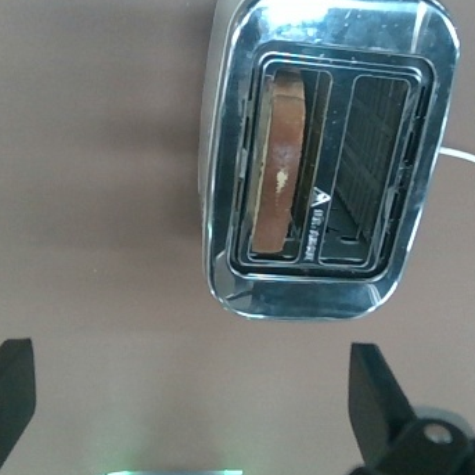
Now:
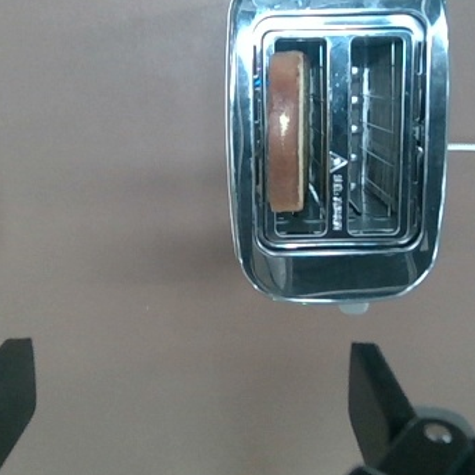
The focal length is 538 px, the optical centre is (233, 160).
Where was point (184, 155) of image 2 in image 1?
[147, 126]
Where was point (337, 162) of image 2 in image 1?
[320, 198]
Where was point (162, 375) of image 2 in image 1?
[105, 331]
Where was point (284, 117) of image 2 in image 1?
[282, 173]
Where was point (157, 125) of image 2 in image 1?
[120, 91]
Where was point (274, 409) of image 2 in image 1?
[210, 364]
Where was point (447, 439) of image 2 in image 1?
on the gripper
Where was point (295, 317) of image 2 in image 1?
hidden
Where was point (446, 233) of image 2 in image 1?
hidden
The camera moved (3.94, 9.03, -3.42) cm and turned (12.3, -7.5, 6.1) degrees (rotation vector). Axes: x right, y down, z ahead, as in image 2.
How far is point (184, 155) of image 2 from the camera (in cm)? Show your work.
In image 1: (147, 126)
Lens distortion: small
With the camera's turn undone = (147, 126) rotated by (-12.3, 7.5, -6.1) degrees = (221, 247)
Shift in y = 247 - 155 = 92 px
Pixels from centre = 247 - 160 = 87 px
Depth = (focal length * move down - pixels from centre * move ahead) / shift = (538 * 9.03 - 87 * (-3.42)) / 92 = (4858.14 - (-297.54)) / 92 = 5155.68 / 92 = 56.0 cm
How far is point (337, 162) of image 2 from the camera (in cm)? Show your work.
In image 1: (320, 198)
Lens distortion: small
With the camera's turn undone = (320, 198) rotated by (-12.3, 7.5, -6.1) degrees = (410, 307)
Shift in y = 307 - 162 = 145 px
Pixels from centre = 307 - 160 = 147 px
Depth = (focal length * move down - pixels from centre * move ahead) / shift = (538 * 9.03 - 147 * (-3.42)) / 145 = (4858.14 - (-502.74)) / 145 = 5360.88 / 145 = 37.0 cm
